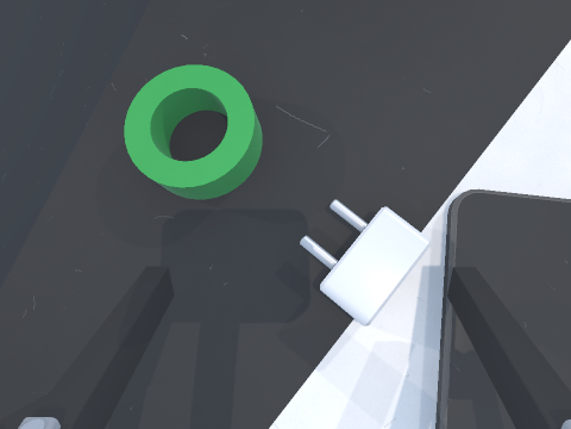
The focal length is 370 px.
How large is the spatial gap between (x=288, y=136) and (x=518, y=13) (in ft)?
0.405

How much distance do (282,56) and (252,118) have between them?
46mm

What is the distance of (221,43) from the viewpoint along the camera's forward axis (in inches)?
7.18

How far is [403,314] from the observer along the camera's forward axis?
14.7 cm

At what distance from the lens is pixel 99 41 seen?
1.797 ft

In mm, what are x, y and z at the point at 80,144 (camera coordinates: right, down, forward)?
(-94, -32, 179)

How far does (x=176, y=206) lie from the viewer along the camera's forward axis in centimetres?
16.7

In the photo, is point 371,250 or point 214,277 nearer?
point 371,250

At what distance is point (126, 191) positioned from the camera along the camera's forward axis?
0.562 ft

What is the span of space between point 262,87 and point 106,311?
119 mm

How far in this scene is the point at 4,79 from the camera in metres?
0.443

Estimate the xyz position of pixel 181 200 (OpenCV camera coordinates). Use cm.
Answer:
(-4.6, -0.6, 16.8)

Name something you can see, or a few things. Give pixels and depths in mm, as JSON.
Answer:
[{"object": "phone", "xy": [556, 299], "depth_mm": 134}, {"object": "plug", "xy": [370, 262], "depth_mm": 135}]

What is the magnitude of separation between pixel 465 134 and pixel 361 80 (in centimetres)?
5.3

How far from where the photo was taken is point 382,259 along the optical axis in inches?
5.30

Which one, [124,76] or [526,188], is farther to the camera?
[124,76]

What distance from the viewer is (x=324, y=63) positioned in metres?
0.174
